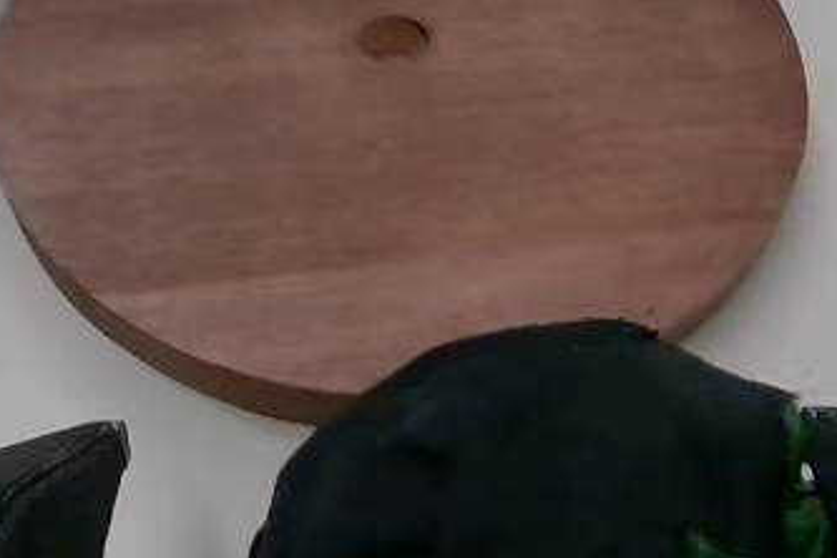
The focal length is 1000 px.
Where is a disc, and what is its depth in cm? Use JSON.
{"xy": [358, 94], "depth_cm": 17.0}
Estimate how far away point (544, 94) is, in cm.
17.1
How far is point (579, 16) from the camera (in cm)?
18.1
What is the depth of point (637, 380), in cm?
8.6
